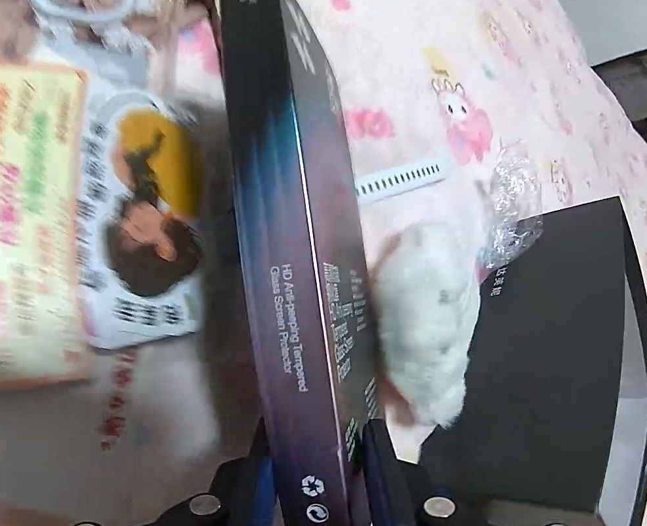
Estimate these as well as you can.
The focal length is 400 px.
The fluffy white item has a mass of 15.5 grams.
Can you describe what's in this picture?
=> A gripper holds a tall, dark screen protector box above a pink patterned cloth, with a fluffy white item, a black flat item and colourful packets around it.
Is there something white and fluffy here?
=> Yes, there is.
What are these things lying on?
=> A pale pink cloth with cartoon prints
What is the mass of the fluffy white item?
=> The fluffy white item has a mass of 15.5 grams.
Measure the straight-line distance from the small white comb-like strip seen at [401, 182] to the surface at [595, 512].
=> Approximately 18.5 centimetres.
